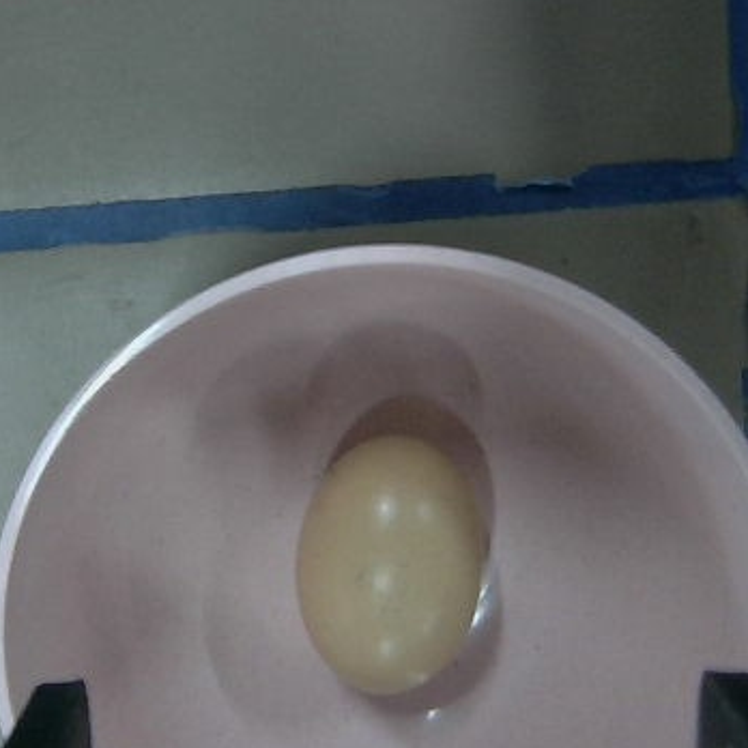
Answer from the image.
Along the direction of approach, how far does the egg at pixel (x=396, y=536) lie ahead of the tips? 5.7 centimeters
